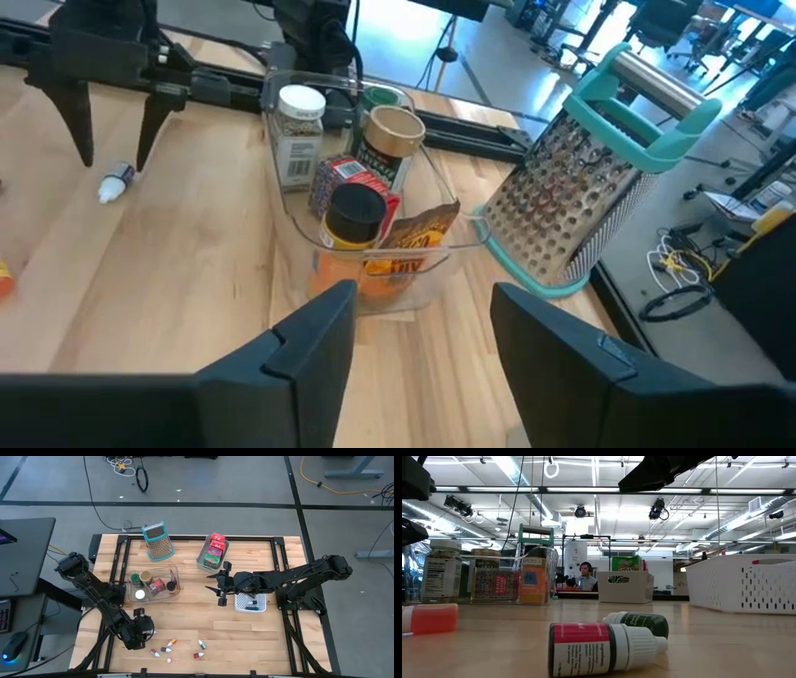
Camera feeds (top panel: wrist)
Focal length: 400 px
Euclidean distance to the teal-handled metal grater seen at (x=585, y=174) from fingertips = 35.2 cm
